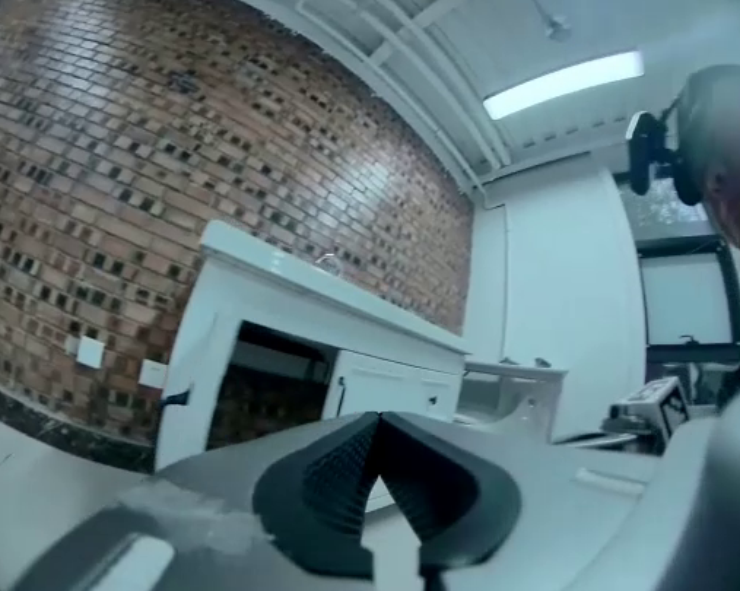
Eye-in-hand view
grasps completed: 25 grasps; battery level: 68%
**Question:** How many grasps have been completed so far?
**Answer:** 25 grasps.

**Question:** How much distance separates the camera from the surface at (x=180, y=273)? Report lengths in m. Leave out the unit.
**Answer:** 0.64

**Question:** What depth does the camera see the surface at (x=461, y=396) at? Report lengths in m. Leave out the unit.
**Answer:** 1.59

**Question:** Could you estimate how far the point at (x=264, y=380) is from the camera? Report lengths in m. Leave out the unit.
**Answer:** 0.79

**Question:** Depth of the surface at (x=534, y=295) from the viewer? Report lengths in m. Leave out the unit.
**Answer:** 1.47

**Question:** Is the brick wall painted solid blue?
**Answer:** No, it's mostly brown and tan.

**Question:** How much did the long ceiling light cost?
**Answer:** I can't tell the light's price from a photo.

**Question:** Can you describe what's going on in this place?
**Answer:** A dark gripper reaches into view in a room with a patterned brick wall and a white cabinet unit along it. A long light glows on the pale ceiling, and part of a person's head shows at the right edge. Behind them is a window or glazed door with a dark frame.

